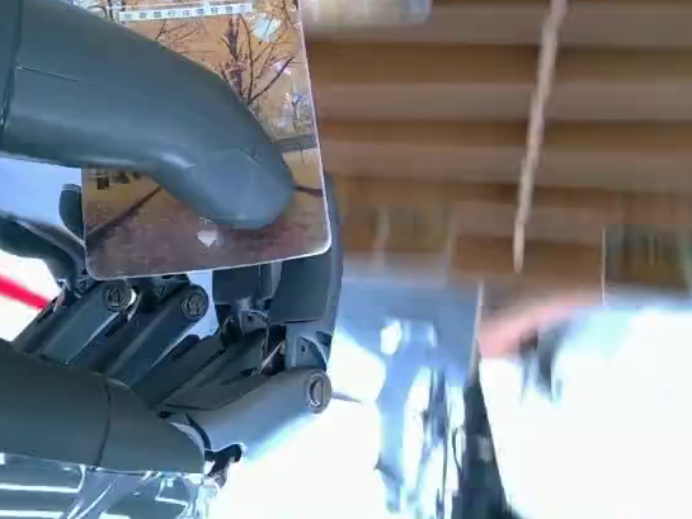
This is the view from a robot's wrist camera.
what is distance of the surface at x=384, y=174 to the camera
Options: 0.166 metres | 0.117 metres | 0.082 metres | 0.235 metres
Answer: 0.235 metres
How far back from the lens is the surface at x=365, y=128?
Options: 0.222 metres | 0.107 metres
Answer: 0.222 metres
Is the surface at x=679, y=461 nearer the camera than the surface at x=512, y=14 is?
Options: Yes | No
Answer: No
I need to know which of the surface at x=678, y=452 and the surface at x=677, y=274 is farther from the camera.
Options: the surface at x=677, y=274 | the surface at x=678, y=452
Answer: the surface at x=678, y=452
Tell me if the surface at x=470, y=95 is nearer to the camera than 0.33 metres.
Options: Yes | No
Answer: Yes
